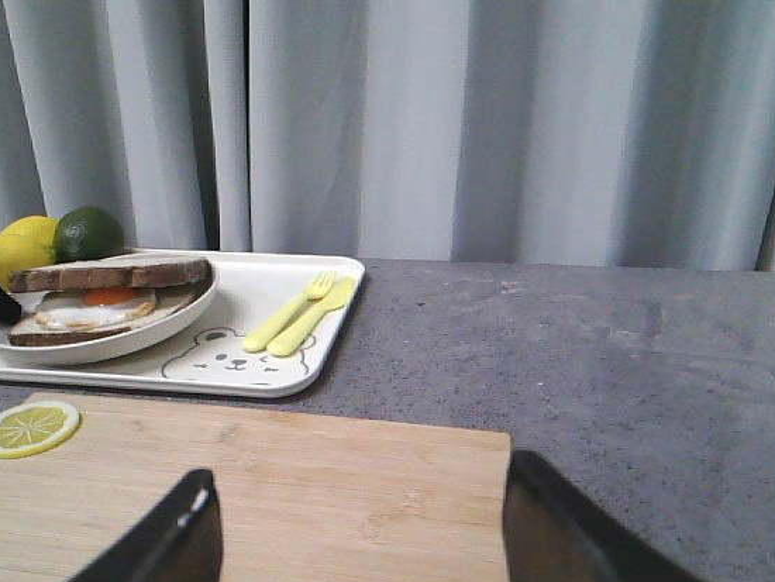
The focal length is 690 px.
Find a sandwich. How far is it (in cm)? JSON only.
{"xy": [109, 296], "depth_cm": 58.1}
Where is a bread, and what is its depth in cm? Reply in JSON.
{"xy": [155, 271], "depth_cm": 57.0}
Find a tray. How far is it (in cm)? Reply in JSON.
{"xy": [203, 360], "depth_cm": 54.9}
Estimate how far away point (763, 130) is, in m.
0.634
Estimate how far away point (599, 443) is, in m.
0.444
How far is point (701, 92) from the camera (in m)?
0.659
